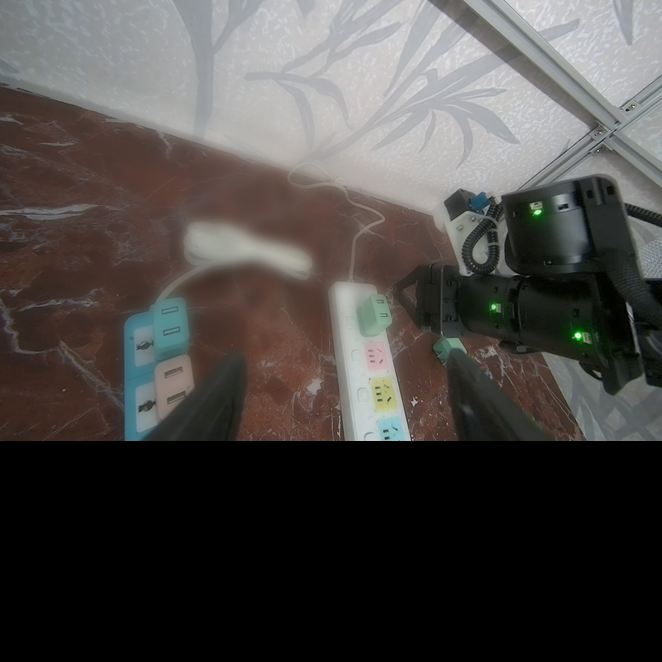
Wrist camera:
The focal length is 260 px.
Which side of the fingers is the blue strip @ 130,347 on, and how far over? left 20.3 centimeters
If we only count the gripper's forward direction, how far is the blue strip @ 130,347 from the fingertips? approx. 10.9 centimeters
